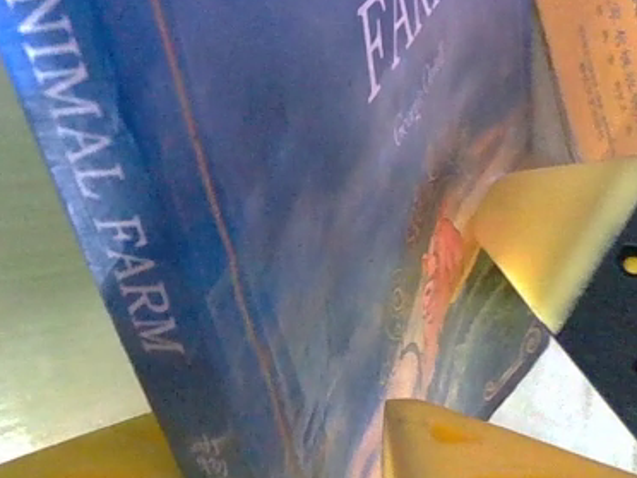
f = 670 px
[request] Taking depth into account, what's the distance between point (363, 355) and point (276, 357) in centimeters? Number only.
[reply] 2.9
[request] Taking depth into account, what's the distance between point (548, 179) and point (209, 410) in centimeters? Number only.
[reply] 9.4
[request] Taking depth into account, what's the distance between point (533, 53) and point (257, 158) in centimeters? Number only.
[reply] 13.2
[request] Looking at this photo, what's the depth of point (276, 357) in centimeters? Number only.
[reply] 7.3
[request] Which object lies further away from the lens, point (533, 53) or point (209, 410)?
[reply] point (533, 53)
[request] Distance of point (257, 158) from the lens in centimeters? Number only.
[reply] 6.6
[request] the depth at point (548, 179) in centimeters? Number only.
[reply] 13.5
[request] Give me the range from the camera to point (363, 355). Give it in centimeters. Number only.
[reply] 10.0
